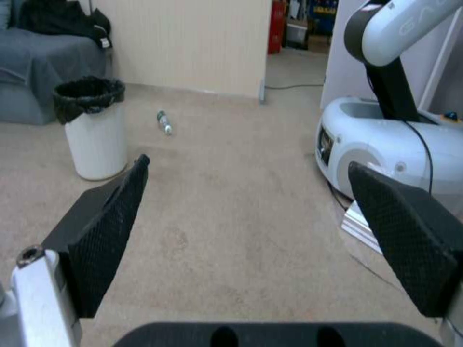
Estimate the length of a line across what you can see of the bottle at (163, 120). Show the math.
Real size ≈ 14.8 cm
Edge pixels: (159, 110), (169, 135)
Apparent size = √((169 − 159)² + (135 − 110)²) = 27 px
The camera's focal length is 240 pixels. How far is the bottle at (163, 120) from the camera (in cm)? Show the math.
Distance = focal length × real size ÷ apparent size = 240 × 14.8 ÷ 27 = 131.6 cm
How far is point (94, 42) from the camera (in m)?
1.59
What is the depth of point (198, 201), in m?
0.89
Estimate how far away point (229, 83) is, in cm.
189.3
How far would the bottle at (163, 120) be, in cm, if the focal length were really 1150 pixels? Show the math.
Distance = focal length × real size ÷ apparent size = 1150 × 14.8 ÷ 27 = 630.4 cm
